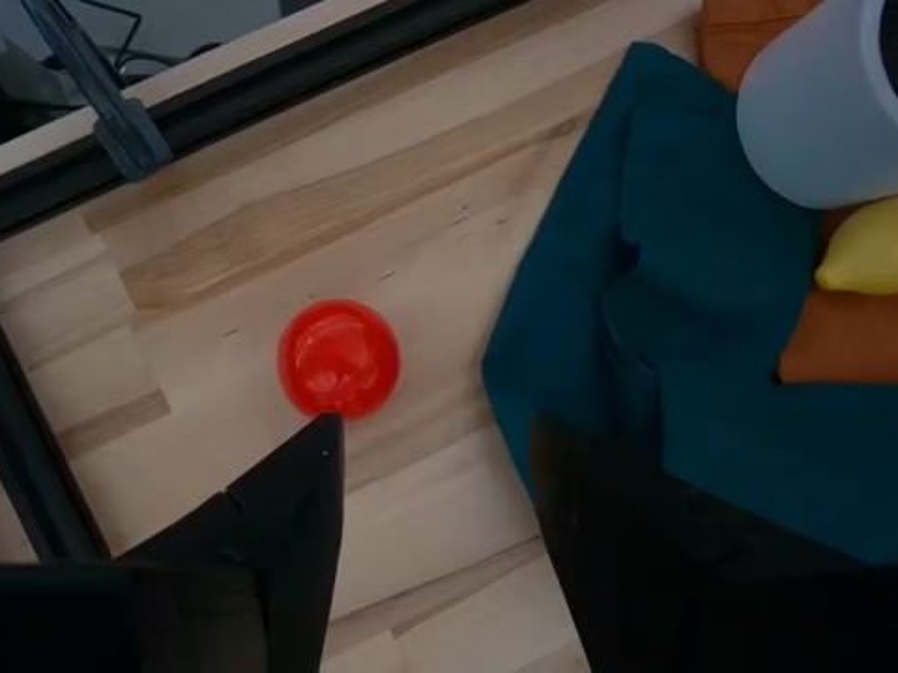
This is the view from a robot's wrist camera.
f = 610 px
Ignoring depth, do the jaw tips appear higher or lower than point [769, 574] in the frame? higher
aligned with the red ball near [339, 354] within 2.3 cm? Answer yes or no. no
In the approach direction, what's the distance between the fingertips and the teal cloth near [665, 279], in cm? 17.8 cm
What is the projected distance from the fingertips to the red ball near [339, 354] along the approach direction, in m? 0.142 m
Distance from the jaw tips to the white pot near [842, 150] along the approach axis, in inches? 6.9 in
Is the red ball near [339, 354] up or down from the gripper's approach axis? down
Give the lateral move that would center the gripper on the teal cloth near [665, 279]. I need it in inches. 4.7 in to the right
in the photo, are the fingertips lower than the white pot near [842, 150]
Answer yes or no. yes
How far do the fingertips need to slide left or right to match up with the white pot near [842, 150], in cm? 18.6 cm to the right
